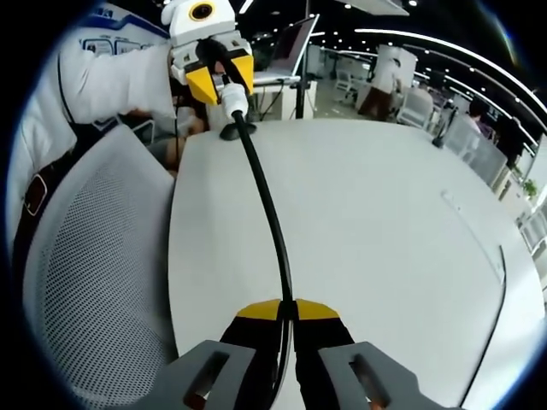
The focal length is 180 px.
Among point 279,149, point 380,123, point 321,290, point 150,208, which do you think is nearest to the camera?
point 321,290

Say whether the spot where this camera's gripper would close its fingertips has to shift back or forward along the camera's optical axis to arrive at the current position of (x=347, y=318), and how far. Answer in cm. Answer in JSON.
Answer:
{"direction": "forward", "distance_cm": 3.7}

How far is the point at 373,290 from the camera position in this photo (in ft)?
0.599

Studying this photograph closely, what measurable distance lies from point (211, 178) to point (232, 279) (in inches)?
7.91

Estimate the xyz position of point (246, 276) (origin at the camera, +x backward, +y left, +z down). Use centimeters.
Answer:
(-19.6, 3.9, 7.2)

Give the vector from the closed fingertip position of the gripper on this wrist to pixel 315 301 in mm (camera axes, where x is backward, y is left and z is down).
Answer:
(-52, -34, 34)

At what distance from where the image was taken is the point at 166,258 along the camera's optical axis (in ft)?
0.753

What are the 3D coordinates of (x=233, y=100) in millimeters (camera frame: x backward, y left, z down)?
(-109, 34, -81)

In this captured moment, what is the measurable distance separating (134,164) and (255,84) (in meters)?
0.392

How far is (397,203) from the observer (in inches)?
11.34

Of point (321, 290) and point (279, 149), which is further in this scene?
point (279, 149)

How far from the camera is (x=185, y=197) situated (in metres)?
0.281

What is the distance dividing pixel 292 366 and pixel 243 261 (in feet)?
0.434

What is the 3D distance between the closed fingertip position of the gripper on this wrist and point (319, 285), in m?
0.078

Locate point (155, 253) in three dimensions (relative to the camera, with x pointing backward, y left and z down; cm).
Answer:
(-21.4, 18.3, 5.9)

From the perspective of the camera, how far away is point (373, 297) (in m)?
0.177

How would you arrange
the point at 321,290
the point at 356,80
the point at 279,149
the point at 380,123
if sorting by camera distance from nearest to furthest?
the point at 321,290 → the point at 279,149 → the point at 380,123 → the point at 356,80

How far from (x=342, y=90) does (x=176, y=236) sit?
457.1 cm

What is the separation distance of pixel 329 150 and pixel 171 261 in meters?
0.389

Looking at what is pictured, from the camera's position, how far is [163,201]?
0.903 feet

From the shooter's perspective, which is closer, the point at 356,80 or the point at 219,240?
the point at 219,240

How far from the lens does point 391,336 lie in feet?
0.463

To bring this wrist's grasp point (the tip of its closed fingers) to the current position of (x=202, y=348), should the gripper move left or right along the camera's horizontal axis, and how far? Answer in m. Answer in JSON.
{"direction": "left", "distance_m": 0.035}

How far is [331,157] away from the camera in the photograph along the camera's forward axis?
380mm

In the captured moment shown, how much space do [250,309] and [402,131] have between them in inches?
33.80

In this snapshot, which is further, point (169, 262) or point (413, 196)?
point (413, 196)

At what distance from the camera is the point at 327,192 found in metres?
0.298
